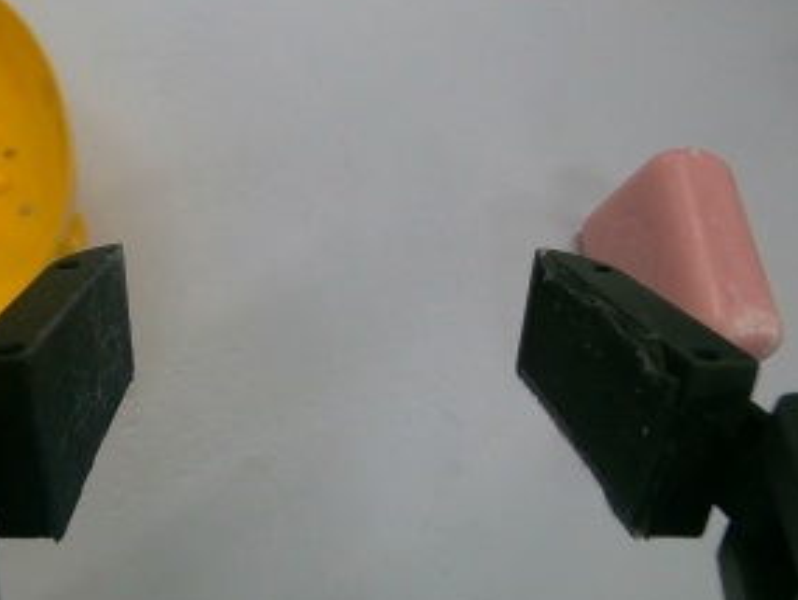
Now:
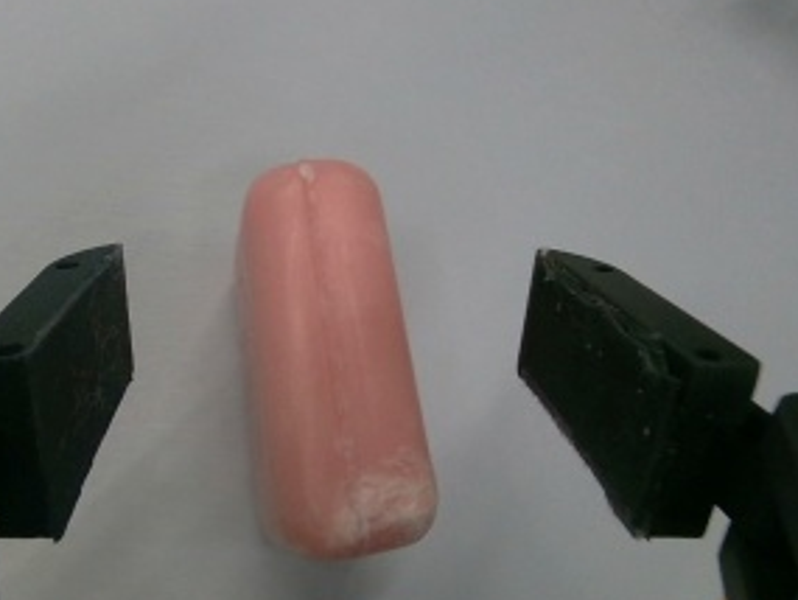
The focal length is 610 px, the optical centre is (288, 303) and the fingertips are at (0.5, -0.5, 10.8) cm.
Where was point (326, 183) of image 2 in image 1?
[702, 164]
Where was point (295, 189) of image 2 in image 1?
[684, 165]
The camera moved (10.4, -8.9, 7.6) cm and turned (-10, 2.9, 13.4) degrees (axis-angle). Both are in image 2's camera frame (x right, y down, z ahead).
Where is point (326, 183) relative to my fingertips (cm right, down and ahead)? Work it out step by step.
Match in image 1: (702, 164)
Lens distortion: small
Without the rotation = (702, 164) rotated by (10, -2.9, -13.4) degrees = (629, -41)
Shift in x = 629 - 326 = 303 px
Pixels from centre = 629 - 288 = 341 px
Depth = (focal length × move right - pixels from centre × move ahead) / shift = (610 × 10.4 - 341 × 7.6) / 303 = (6344 - 2591.6) / 303 = 3752.4 / 303 = 12.4 cm
Right of the camera = (x - centre x) × depth / focal length = (326 - 288) × 12.4 / 610 = 0.8 cm
Down from the camera = (y - centre y) × depth / focal length = (183 - 303) × 12.4 / 610 = -2.4 cm
Offset = (right, down, depth) - fingertips = (0.8, -2.4, 12.4) - (0.5, -0.5, 10.8) = (0.3, -1.9, 1.6) cm
Between the fingers? no
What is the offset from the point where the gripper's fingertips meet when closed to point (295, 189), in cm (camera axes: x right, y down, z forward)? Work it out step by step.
Match in image 1: (684, 165)
Lens distortion: small
Without the rotation = (684, 165) rotated by (10, -2.9, -13.4) degrees = (611, -36)
Shift in x = 611 - 295 = 316 px
Pixels from centre = 611 - 288 = 323 px
Depth = (focal length × move right - pixels from centre × move ahead) / shift = (610 × 10.4 - 323 × 7.6) / 316 = (6344 - 2454.8) / 316 = 3889.2 / 316 = 12.3 cm
Right of the camera = (x - centre x) × depth / focal length = (295 - 288) × 12.3 / 610 = 0.1 cm
Down from the camera = (y - centre y) × depth / focal length = (189 - 303) × 12.3 / 610 = -2.3 cm
Offset = (right, down, depth) - fingertips = (0.1, -2.3, 12.3) - (0.5, -0.5, 10.8) = (-0.4, -1.8, 1.5) cm
Between the fingers? no
